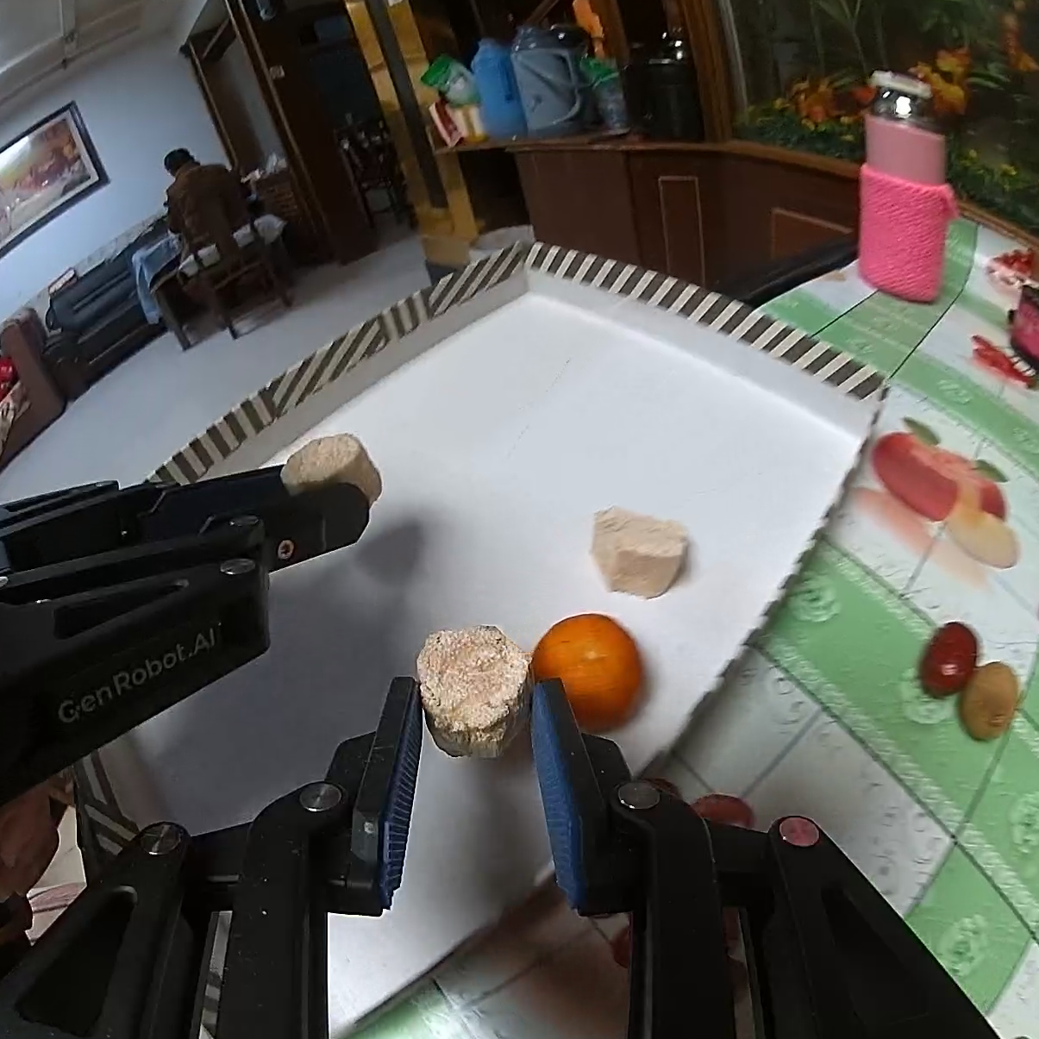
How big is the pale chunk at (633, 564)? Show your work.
True span: about 2.7 cm
Endpoints: (626, 594), (647, 515)
Span in pixels = sqrt((647 - 626)^2 + (594 - 515)^2) = 82 px
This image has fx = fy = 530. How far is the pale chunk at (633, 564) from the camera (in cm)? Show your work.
Depth = focal length * true span / span in pixels = 530 * 2.7 / 82 = 17.5 cm
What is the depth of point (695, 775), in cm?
13.5
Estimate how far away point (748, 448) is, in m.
0.201
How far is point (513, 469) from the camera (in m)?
0.219
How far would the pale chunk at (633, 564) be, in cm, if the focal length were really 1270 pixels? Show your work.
Depth = focal length * true span / span in pixels = 1270 * 2.7 / 82 = 41.8 cm
